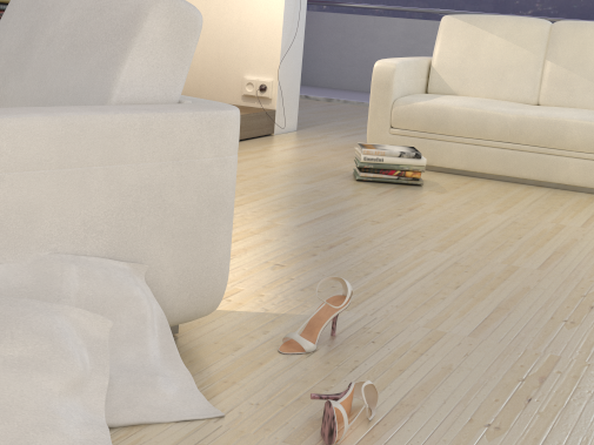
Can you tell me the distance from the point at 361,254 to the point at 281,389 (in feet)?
4.43

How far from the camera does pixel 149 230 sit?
7.54 feet

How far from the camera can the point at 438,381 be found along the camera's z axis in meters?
2.45

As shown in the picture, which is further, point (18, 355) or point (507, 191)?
point (507, 191)

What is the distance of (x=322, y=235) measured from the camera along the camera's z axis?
12.6ft

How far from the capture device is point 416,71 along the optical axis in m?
5.94

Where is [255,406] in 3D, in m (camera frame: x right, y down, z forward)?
(-0.09, 0.38, 2.19)

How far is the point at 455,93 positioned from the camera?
6.03 metres

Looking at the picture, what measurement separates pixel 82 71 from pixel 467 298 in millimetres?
1386

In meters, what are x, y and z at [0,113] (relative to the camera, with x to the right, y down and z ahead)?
(-0.58, -0.21, 2.01)

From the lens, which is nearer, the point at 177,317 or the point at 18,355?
the point at 18,355

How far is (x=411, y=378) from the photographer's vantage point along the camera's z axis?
96.2 inches

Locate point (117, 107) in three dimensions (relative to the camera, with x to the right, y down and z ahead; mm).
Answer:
(-391, -250, 2241)

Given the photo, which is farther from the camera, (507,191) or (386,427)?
(507,191)

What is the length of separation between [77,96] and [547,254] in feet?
6.81

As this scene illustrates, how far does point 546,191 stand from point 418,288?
7.30ft

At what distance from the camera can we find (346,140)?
662 cm

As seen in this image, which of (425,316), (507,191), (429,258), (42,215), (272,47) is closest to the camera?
(42,215)

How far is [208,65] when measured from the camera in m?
6.68

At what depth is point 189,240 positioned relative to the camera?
240 cm

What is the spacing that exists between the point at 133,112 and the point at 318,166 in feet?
10.8

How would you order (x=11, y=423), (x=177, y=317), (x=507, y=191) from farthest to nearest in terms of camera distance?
1. (x=507, y=191)
2. (x=177, y=317)
3. (x=11, y=423)

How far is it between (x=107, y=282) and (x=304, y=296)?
96cm
